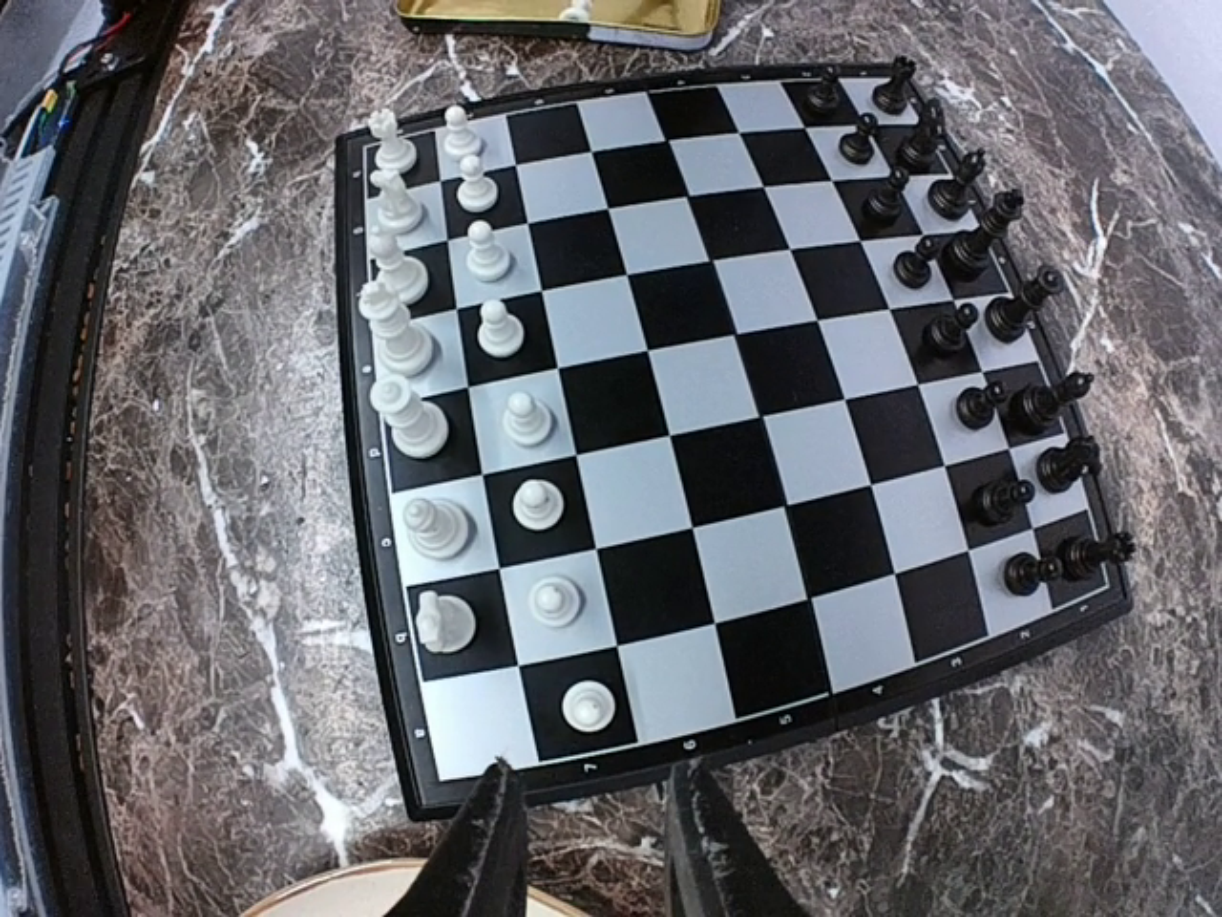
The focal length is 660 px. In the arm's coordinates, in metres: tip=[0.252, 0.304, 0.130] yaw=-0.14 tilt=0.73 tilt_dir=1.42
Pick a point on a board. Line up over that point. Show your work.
Board: pixel (766, 467)
Where the gripper would land: (593, 724)
Offset right in the picture ≈ 0.058 m
Offset up in the picture ≈ 0.081 m
Picture right, in the arm's axes = (cos(yaw), sin(yaw)) = (cos(-0.14), sin(-0.14)) = (0.990, -0.140)
Picture up, in the arm's axes = (-sin(yaw), cos(yaw)) = (0.140, 0.990)
Move = offset right × picture right + offset up × picture up = 0.058 × (0.990, -0.140) + 0.081 × (0.140, 0.990) = (0.069, 0.072) m
Target = tip + move = (0.252, 0.304) + (0.069, 0.072) = (0.321, 0.376) m
Distance to move = √(0.069² + 0.072²) = 0.100 m
Lined up before moving (within 0.02 m)? 0.100 ≥ 0.02, so no
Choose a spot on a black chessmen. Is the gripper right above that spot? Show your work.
Black chessmen: pixel (1007, 314)
Where the gripper would land: (593, 724)
Offset right in the picture ≈ 0.162 m
Offset up in the picture ≈ 0.138 m
Picture right, in the arm's axes = (cos(yaw), sin(yaw)) = (cos(-0.14), sin(-0.14)) = (0.990, -0.140)
Picture up, in the arm's axes = (-sin(yaw), cos(yaw)) = (0.140, 0.990)
Move = offset right × picture right + offset up × picture up = 0.162 × (0.990, -0.140) + 0.138 × (0.140, 0.990) = (0.180, 0.114) m
Target = tip + move = (0.252, 0.304) + (0.180, 0.114) = (0.432, 0.418) m
Distance to move = √(0.180² + 0.114²) = 0.213 m
Lined up (within 0.02 m)? 0.213 ≥ 0.02, so no
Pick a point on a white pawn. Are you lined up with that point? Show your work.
White pawn: pixel (489, 262)
Where the gripper would land: (593, 724)
Offset right in the picture ≈ -0.036 m
Offset up in the picture ≈ 0.155 m
Picture right, in the arm's axes = (cos(yaw), sin(yaw)) = (cos(-0.14), sin(-0.14)) = (0.990, -0.140)
Picture up, in the arm's axes = (-sin(yaw), cos(yaw)) = (0.140, 0.990)
Move = offset right × picture right + offset up × picture up = -0.036 × (0.990, -0.140) + 0.155 × (0.140, 0.990) = (-0.014, 0.158) m
Target = tip + move = (0.252, 0.304) + (-0.014, 0.158) = (0.238, 0.462) m
Distance to move = √((-0.014)² + 0.158²) = 0.159 m
Lined up (within 0.02 m)? 0.159 ≥ 0.02, so no
